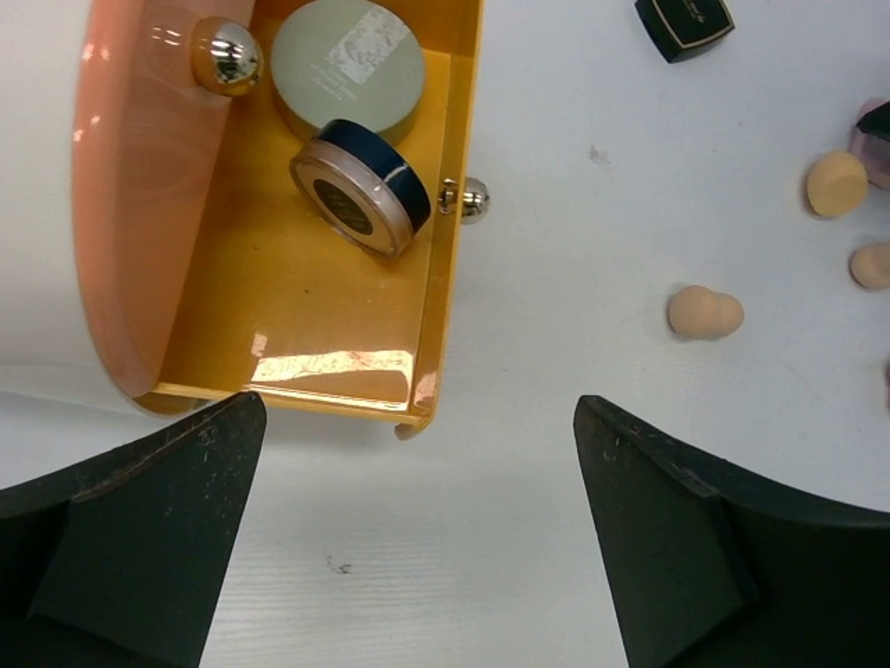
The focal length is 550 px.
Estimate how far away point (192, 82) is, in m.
0.17
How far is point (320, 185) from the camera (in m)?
0.24
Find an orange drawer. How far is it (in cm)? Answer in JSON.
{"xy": [294, 292], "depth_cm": 27.0}
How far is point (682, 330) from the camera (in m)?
0.40
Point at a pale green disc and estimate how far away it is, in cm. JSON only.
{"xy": [349, 66], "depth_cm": 26.5}
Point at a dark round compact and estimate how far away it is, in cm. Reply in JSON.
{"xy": [363, 185], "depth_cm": 22.1}
